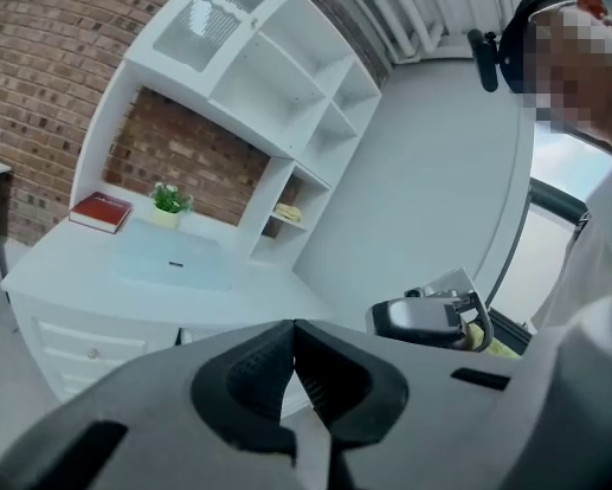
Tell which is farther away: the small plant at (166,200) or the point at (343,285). the point at (343,285)
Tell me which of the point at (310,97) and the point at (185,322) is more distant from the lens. the point at (310,97)
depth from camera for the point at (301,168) around 73.9 cm
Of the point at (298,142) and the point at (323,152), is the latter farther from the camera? yes
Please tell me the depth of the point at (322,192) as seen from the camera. around 93.9 cm
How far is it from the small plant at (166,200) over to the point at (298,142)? around 61.3 cm
